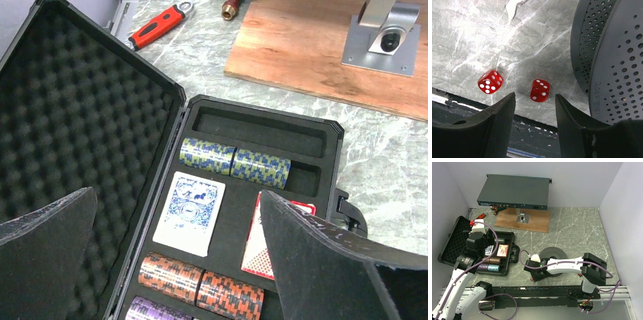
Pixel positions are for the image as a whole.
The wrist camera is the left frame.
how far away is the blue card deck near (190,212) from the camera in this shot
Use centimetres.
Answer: approximately 34.7 centimetres
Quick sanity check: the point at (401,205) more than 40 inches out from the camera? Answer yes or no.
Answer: no
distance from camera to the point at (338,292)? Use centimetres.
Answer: approximately 7.5 centimetres
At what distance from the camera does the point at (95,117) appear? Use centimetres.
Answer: approximately 33.9 centimetres
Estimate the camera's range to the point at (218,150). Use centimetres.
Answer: approximately 36.3 centimetres
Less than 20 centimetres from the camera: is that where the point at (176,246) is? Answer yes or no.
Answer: no
